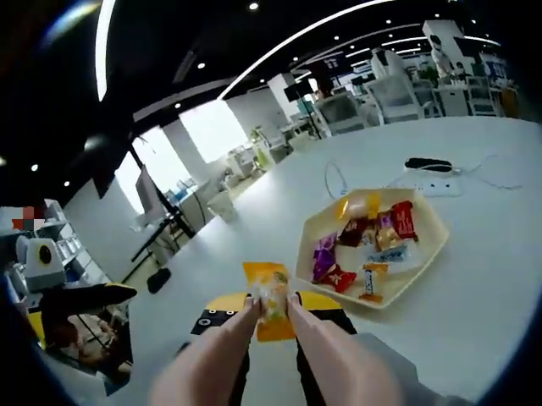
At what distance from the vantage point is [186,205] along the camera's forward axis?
2.022 meters

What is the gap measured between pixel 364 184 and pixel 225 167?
5061 mm

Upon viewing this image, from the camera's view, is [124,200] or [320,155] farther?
[124,200]

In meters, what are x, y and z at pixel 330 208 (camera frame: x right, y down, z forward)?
(0.096, -0.002, 0.296)

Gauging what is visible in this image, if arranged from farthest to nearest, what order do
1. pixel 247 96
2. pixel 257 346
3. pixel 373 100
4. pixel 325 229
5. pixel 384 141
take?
pixel 247 96
pixel 373 100
pixel 384 141
pixel 325 229
pixel 257 346

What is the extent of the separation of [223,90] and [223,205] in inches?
212.41

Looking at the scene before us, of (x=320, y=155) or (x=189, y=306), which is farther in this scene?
(x=320, y=155)

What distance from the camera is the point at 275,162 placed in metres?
3.842

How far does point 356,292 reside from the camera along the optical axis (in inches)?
6.57

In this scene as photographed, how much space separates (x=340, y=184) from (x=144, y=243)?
2.354ft

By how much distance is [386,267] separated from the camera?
154mm

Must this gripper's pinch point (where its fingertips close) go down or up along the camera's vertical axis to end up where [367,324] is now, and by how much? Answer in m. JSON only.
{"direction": "down", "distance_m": 0.064}

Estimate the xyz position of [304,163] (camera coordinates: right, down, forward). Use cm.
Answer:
(12.1, -18.7, 70.5)

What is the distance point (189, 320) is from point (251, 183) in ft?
12.877

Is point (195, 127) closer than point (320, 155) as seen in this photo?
No

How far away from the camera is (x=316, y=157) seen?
0.697 metres

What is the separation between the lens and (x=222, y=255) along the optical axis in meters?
0.410

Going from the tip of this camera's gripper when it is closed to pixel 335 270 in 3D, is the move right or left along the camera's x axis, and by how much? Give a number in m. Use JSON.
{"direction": "right", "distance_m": 0.061}

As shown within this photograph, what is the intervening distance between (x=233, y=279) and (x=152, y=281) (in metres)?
0.316

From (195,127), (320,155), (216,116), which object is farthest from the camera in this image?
(216,116)

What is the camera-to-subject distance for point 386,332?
0.389 ft

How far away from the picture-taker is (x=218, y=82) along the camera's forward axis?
3753mm

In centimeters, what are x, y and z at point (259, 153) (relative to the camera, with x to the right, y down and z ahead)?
(-34.3, -128.7, 396.6)

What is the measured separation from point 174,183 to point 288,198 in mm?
4537

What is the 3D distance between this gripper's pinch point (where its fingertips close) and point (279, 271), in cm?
1.4

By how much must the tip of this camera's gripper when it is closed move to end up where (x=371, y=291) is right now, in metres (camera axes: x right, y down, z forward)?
(0.089, 0.030, 0.025)

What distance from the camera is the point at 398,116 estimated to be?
1.189 meters
